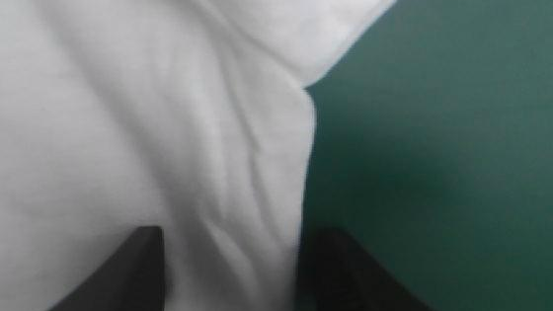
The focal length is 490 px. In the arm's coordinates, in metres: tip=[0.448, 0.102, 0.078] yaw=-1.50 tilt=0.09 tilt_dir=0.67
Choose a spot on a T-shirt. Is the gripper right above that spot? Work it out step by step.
T-shirt: pixel (117, 68)
Where the gripper would land: (241, 263)
Offset right in the picture ~ -0.027 m
Offset up in the picture ~ 0.050 m
Picture right, in the arm's axes = (cos(yaw), sin(yaw)) = (cos(-1.50), sin(-1.50)) = (0.071, -0.997)
Picture up, in the arm's axes = (-sin(yaw), cos(yaw)) = (0.997, 0.071)
Move = offset right * picture right + offset up * picture up = -0.027 * (0.071, -0.997) + 0.050 * (0.997, 0.071) = (0.048, 0.030) m
New position = tip + move = (0.448, 0.102) + (0.048, 0.030) = (0.496, 0.132) m
Distance to move = sqrt(0.048**2 + 0.030**2) = 0.057 m
Lined up (within 0.02 m)? 0.057 >= 0.02, so no
